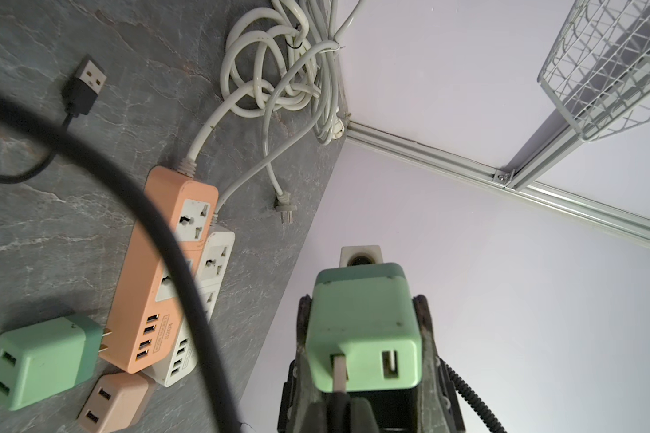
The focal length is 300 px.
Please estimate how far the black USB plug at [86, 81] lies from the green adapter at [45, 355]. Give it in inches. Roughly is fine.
Looks like 6 in.

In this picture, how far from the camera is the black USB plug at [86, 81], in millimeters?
Looks like 167 mm.

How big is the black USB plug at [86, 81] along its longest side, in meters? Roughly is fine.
My estimate is 0.03 m.

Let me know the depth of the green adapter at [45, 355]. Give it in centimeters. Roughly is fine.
18 cm or so.

